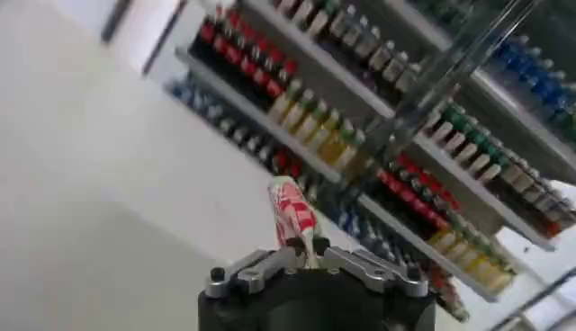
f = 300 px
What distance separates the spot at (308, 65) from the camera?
Estimated at 148.5 cm.

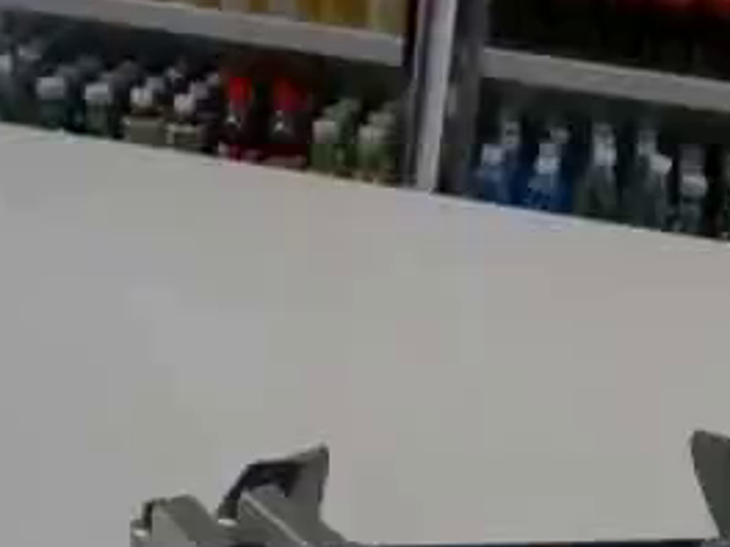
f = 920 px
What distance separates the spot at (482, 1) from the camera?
Estimated at 123.1 cm.

